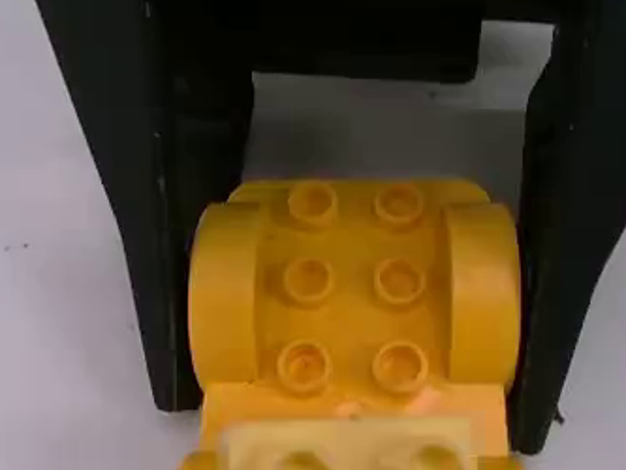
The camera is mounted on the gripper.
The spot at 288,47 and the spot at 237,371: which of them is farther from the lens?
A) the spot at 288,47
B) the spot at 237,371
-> A
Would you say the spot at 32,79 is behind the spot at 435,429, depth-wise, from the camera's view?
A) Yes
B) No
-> A
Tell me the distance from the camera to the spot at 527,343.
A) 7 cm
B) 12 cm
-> B
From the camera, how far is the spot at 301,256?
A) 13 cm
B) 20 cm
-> A
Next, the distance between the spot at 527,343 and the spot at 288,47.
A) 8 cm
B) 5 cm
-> A
